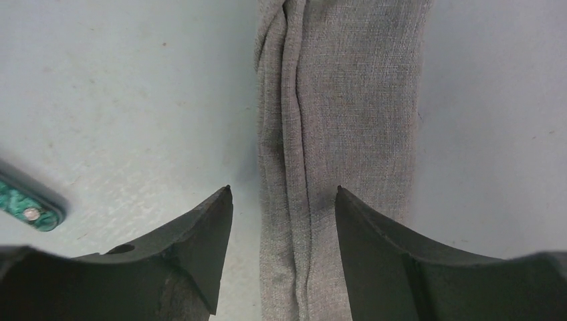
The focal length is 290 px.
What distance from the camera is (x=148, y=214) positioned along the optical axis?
0.154 m

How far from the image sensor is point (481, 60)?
0.176 meters

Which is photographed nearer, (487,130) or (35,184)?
(35,184)

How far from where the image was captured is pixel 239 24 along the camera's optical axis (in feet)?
0.464

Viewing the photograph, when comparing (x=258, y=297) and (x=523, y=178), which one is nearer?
(x=258, y=297)

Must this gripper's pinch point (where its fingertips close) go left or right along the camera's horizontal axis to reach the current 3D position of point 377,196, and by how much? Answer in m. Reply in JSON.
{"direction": "right", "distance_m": 0.052}

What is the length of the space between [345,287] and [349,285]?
0.169 feet

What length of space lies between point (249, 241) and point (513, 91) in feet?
0.640

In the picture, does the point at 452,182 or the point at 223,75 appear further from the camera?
the point at 452,182

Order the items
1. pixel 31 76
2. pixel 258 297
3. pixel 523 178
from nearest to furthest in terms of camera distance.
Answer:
pixel 31 76 → pixel 258 297 → pixel 523 178

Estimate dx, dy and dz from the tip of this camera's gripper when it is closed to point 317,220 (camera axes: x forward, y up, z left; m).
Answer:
(0.003, -0.015, -0.018)

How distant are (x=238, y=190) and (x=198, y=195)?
22 millimetres

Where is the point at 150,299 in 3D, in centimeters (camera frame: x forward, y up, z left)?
(6.2, -3.0, 2.9)

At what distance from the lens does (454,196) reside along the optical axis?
0.645ft

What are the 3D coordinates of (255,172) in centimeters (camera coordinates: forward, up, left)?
(16.2, -0.7, 1.7)

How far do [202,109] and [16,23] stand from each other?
0.273 feet

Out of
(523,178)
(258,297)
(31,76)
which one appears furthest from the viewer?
(523,178)

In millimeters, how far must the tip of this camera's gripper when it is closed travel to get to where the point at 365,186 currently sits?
45

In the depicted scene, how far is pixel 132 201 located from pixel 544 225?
0.294m

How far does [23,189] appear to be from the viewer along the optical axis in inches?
5.30

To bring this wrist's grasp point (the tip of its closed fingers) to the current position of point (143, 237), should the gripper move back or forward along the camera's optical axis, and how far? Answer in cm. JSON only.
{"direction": "back", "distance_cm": 6.3}

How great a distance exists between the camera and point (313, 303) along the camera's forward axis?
0.534 ft

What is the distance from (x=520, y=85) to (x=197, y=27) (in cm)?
20.3

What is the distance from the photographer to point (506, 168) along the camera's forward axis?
0.201 metres

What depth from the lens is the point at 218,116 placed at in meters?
0.150

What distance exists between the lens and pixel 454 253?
7.0 cm

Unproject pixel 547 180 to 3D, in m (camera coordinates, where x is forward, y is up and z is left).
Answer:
(0.213, -0.015, -0.195)
